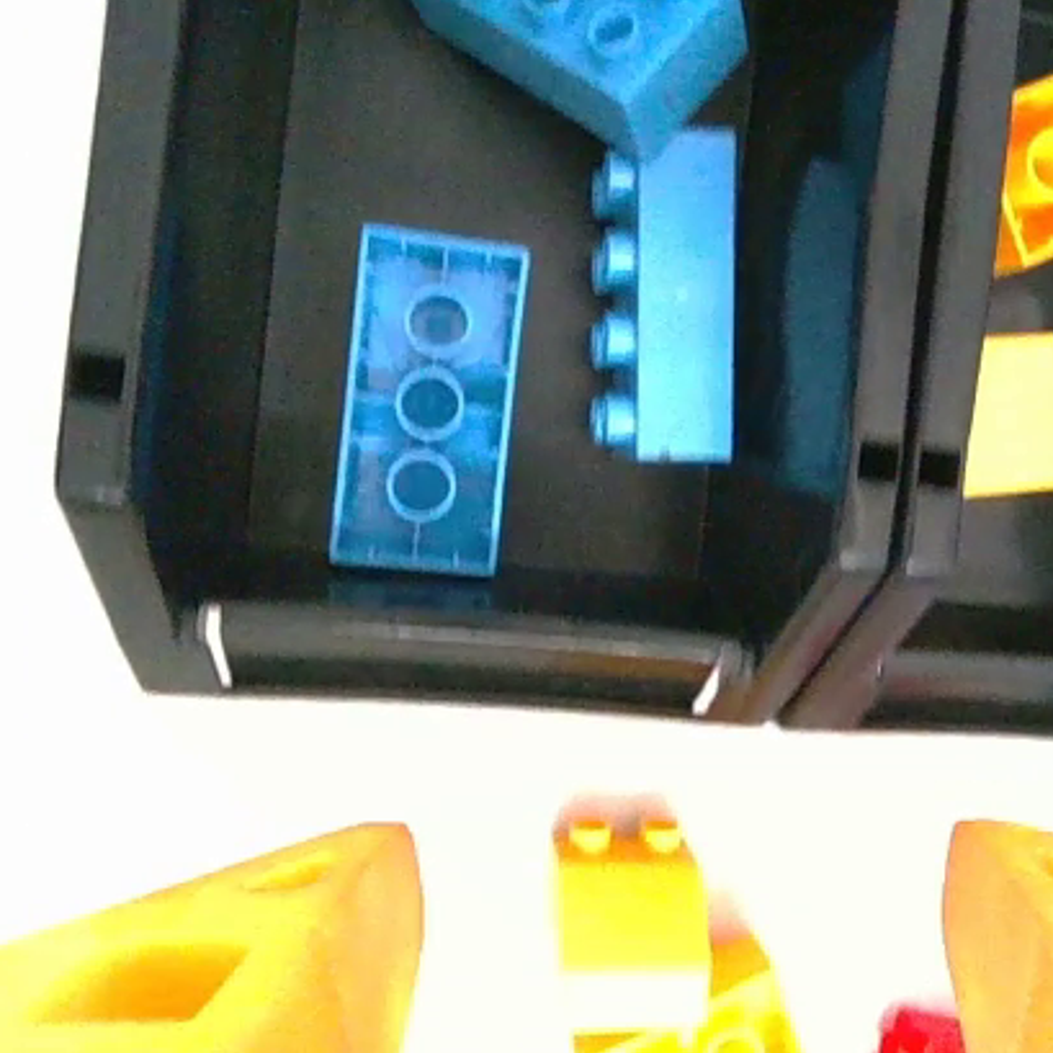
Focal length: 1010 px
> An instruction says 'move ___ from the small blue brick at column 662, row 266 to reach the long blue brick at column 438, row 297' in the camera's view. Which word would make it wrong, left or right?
right
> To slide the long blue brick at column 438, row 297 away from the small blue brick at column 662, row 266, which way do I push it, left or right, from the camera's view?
left
